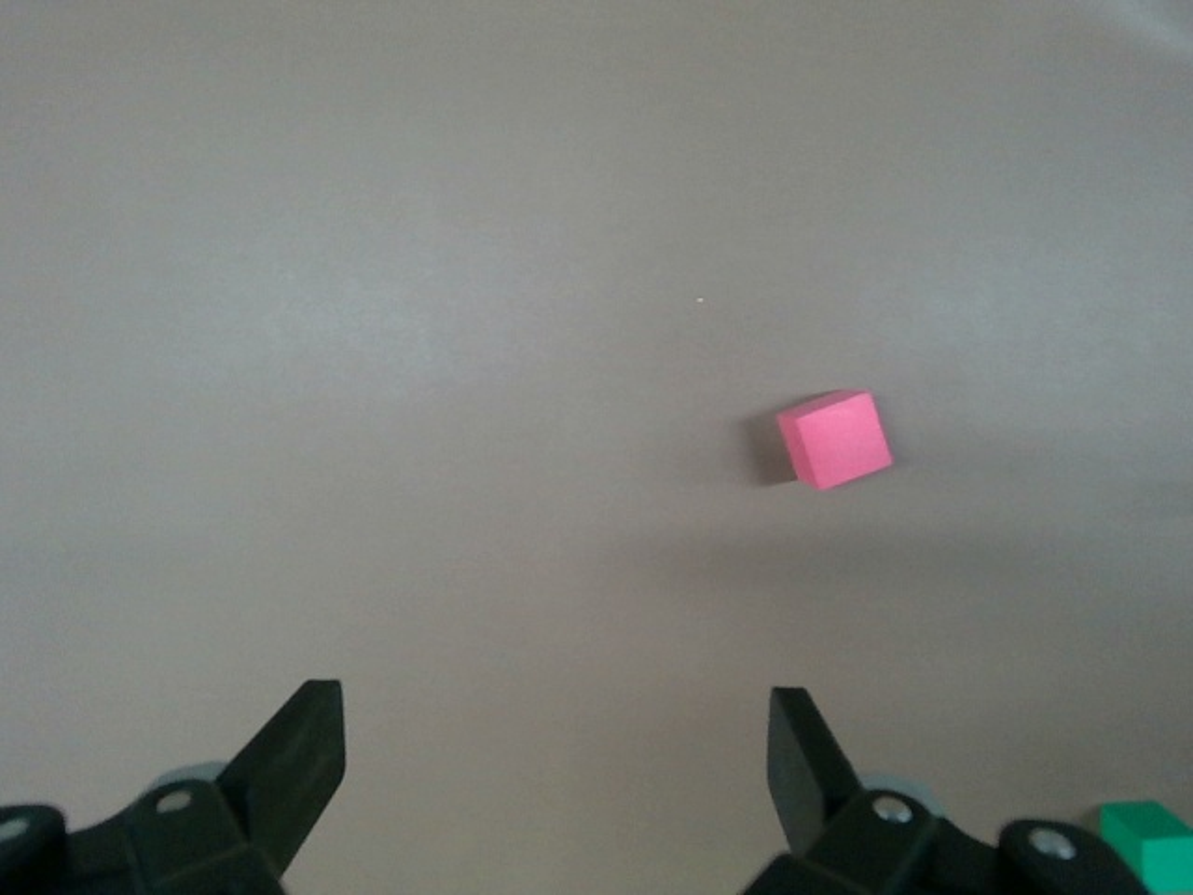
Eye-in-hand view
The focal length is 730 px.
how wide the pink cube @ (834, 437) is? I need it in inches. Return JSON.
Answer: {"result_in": 2.9}
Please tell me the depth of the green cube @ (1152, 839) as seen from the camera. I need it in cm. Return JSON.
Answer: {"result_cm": 59.5}
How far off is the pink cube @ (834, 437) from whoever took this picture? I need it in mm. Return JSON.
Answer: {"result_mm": 545}
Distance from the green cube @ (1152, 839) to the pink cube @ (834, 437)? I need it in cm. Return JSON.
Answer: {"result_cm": 43.7}
